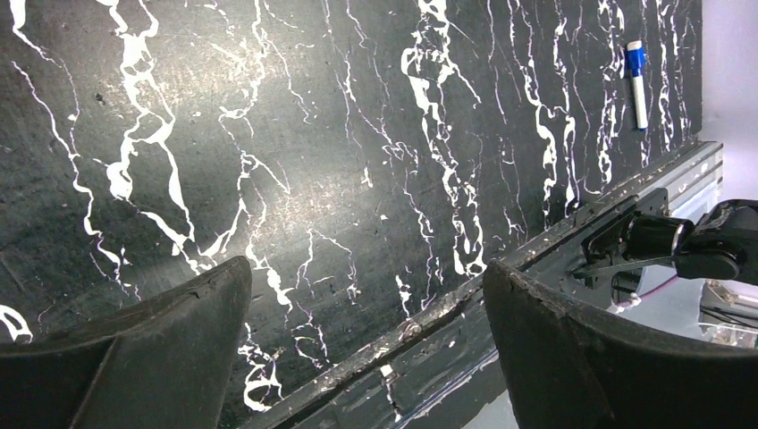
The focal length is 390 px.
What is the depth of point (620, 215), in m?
0.494
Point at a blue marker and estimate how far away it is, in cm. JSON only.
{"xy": [635, 51], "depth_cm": 45.2}
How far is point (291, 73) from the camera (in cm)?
25.5
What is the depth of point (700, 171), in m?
0.613
